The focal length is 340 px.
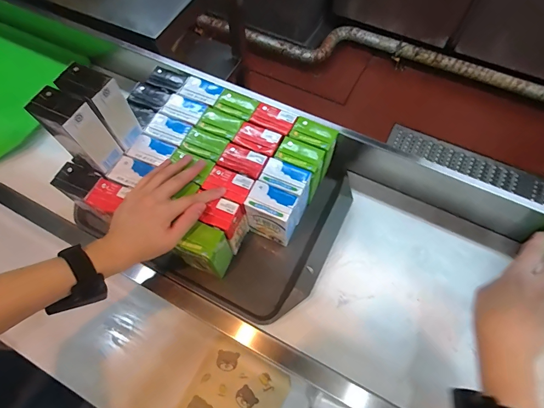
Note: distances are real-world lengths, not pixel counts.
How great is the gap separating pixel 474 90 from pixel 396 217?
138.3cm

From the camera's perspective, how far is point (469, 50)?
213.9 cm

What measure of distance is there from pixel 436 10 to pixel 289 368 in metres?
2.183

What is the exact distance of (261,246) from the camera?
1.734ft

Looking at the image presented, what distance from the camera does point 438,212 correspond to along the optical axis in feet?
1.856

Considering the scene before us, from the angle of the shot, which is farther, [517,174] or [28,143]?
[517,174]

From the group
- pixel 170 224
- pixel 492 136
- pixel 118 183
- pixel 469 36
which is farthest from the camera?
pixel 469 36

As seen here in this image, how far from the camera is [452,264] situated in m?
0.513

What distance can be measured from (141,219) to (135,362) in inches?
11.67

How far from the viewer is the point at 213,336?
0.572 metres

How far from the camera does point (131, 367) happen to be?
559 millimetres

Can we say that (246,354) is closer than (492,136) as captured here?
Yes

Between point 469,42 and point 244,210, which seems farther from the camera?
point 469,42

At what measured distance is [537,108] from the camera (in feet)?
4.806

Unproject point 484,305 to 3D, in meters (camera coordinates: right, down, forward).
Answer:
(0.230, 0.110, 0.369)

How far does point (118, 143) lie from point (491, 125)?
1690 mm

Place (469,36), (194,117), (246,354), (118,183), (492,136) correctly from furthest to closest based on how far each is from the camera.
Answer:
(469,36) → (492,136) → (246,354) → (194,117) → (118,183)

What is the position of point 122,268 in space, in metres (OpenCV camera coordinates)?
(-0.179, 0.077, 0.407)

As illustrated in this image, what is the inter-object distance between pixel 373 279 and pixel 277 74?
3.769 feet

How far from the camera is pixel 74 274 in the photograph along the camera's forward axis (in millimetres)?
380

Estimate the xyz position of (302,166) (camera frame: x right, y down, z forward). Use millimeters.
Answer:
(42, -52, 474)

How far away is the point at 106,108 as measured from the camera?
41.9 centimetres

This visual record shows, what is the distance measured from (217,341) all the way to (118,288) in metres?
0.202
